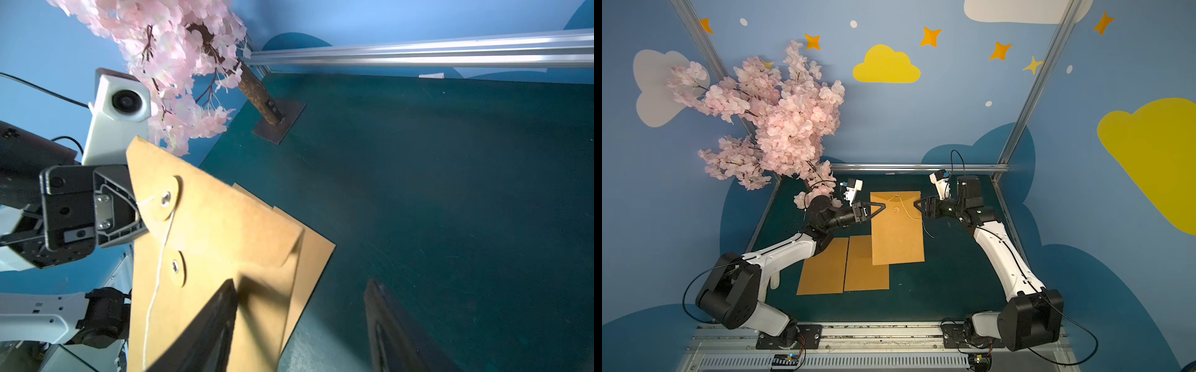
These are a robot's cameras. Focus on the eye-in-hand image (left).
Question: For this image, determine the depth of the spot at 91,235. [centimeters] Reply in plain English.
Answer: Along the camera's viewing axis, the spot at 91,235 is 18.8 centimeters out.

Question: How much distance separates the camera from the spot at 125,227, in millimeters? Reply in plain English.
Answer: The depth of the spot at 125,227 is 179 millimeters.

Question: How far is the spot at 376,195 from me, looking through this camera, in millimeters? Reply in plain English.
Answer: The camera is separated from the spot at 376,195 by 383 millimeters.

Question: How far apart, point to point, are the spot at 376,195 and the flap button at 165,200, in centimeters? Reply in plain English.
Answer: The spot at 376,195 and the flap button at 165,200 sit about 34.1 centimeters from each other.

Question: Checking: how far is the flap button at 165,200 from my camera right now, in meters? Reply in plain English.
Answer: Along the camera's viewing axis, the flap button at 165,200 is 0.127 meters out.

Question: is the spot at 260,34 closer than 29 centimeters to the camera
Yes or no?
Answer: no

